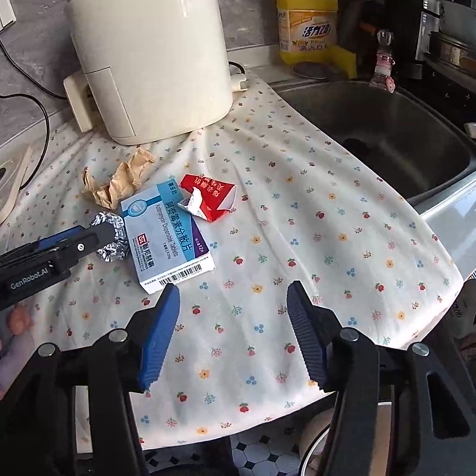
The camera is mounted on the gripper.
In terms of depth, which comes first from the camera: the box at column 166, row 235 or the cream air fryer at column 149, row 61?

the box

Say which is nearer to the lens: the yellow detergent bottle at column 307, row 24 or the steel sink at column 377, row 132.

the yellow detergent bottle

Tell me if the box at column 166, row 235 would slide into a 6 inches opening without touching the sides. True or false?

true

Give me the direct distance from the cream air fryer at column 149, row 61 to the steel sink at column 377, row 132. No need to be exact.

19 inches

